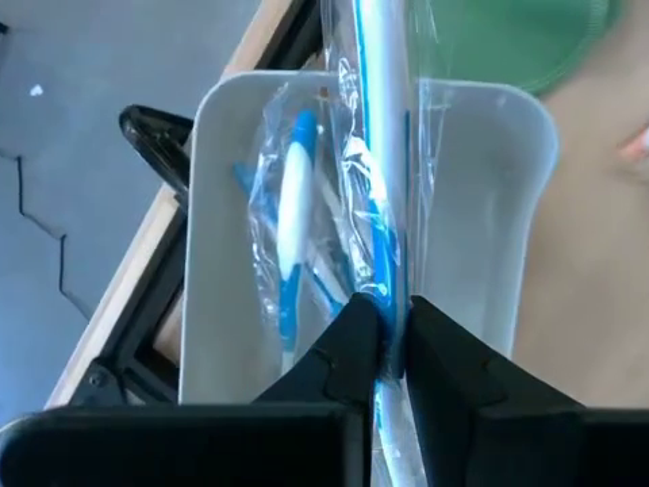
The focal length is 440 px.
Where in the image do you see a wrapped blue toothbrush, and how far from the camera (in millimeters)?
[376,161], 98 millimeters

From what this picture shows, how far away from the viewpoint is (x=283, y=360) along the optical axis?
21.8cm

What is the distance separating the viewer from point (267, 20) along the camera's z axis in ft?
0.780

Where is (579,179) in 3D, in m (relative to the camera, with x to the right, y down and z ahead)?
(0.130, -0.033, 0.214)

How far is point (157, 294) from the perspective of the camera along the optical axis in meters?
0.264

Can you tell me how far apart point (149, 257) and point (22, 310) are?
1416mm

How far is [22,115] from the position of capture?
4.373ft

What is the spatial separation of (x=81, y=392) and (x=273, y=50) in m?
0.234

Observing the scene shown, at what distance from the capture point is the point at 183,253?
0.849 ft

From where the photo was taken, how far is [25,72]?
4.328 feet

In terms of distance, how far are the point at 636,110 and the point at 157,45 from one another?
1.252 m

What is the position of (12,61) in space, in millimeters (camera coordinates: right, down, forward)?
(-905, -530, 1327)

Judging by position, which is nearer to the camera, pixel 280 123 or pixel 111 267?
pixel 280 123

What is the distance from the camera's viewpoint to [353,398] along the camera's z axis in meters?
0.060

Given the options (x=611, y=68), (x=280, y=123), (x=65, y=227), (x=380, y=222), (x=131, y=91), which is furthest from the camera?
(x=65, y=227)

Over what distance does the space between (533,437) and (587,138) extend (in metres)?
0.215

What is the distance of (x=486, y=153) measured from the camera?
21.2 cm

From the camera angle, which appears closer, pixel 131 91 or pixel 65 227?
pixel 131 91
